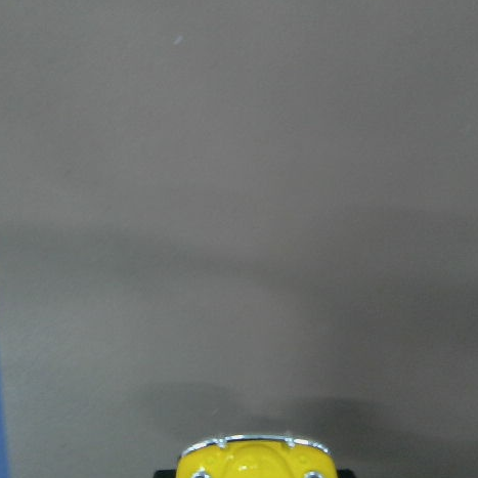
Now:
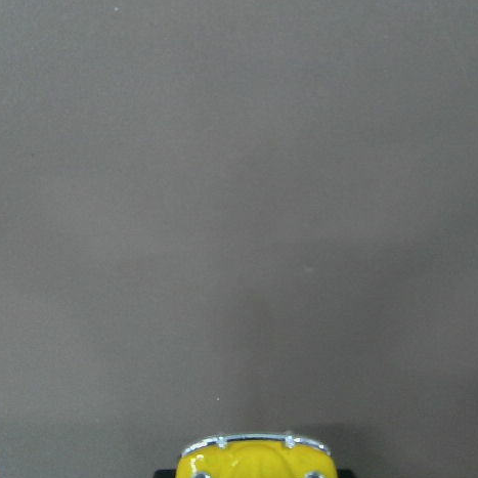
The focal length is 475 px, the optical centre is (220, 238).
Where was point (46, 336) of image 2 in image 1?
[61, 334]
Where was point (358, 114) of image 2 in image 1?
[413, 197]
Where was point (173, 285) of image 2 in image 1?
[188, 315]
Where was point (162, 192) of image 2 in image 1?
[194, 232]
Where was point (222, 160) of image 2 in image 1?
[261, 213]
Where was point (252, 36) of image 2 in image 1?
[324, 94]
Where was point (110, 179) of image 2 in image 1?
[144, 209]
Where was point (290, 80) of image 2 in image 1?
[352, 149]
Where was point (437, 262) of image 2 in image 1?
[443, 345]
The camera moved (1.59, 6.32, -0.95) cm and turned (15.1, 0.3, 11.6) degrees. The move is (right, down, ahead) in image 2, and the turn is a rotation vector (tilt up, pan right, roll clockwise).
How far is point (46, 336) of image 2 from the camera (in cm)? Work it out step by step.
Match in image 1: (61, 334)
Lens distortion: small
Without the rotation = (61, 334) rotated by (-15.1, -0.3, -11.6) degrees = (80, 510)
Shift in y = 510 - 336 = 174 px
Pixels from centre = 510 - 238 = 272 px
Depth = (focal length * move down - pixels from centre * move ahead) / shift = (475 * 6.32 - 272 * (-0.95)) / 174 = (3002 - (-258.4)) / 174 = 3260.4 / 174 = 18.7 cm
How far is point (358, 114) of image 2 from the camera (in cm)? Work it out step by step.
Match in image 1: (413, 197)
Lens distortion: small
Without the rotation = (413, 197) rotated by (-15.1, -0.3, -11.6) degrees = (411, 284)
Shift in y = 284 - 114 = 170 px
Pixels from centre = 284 - 238 = 46 px
Depth = (focal length * move down - pixels from centre * move ahead) / shift = (475 * 6.32 - 46 * (-0.95)) / 170 = (3002 - (-43.7)) / 170 = 3045.7 / 170 = 17.9 cm
